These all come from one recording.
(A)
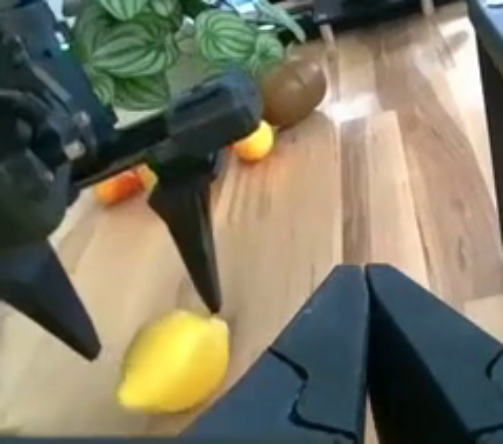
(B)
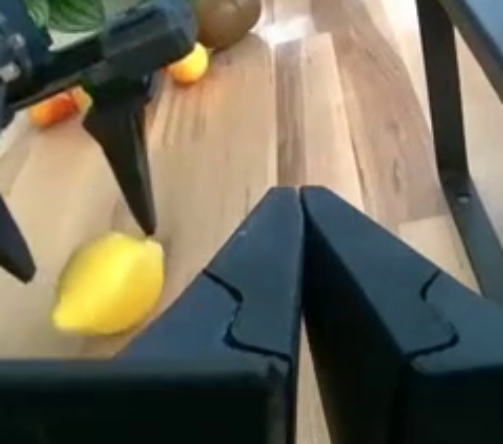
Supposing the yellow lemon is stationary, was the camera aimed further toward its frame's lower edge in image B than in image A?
yes
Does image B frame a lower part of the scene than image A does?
yes
